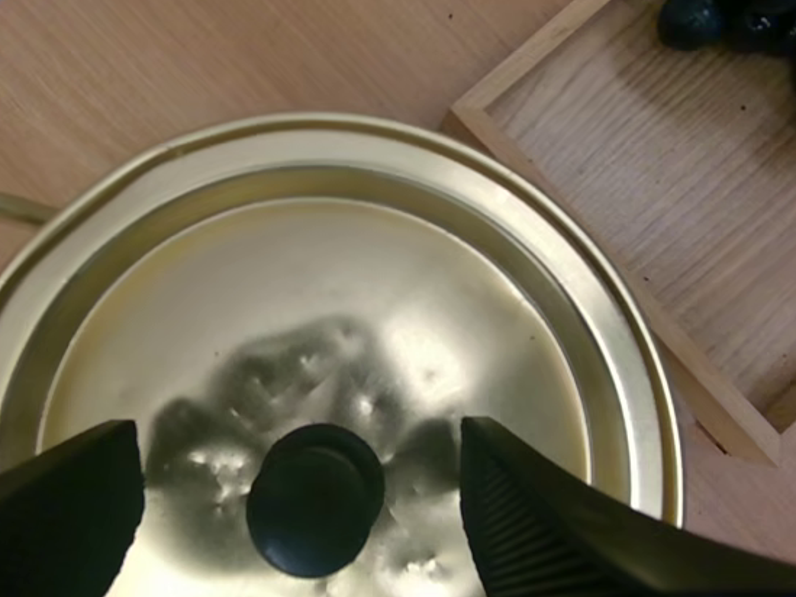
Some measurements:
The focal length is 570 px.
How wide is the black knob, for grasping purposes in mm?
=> roughly 23 mm
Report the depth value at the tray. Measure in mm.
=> roughly 203 mm
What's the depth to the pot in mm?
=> roughly 134 mm
